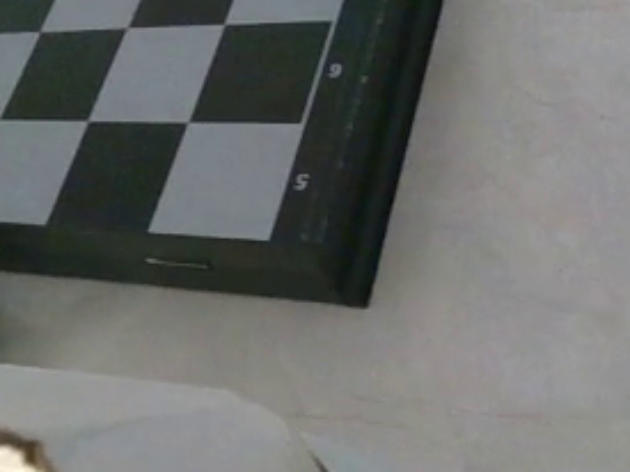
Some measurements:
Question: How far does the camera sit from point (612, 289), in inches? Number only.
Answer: 10.0

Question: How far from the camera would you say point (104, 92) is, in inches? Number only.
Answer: 12.1

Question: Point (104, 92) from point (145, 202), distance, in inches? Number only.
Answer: 2.1

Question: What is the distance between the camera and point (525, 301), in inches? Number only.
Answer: 10.3

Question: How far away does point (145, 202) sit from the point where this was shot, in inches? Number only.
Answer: 10.9

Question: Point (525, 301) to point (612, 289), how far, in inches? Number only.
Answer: 1.0

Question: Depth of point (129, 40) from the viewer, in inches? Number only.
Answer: 12.4

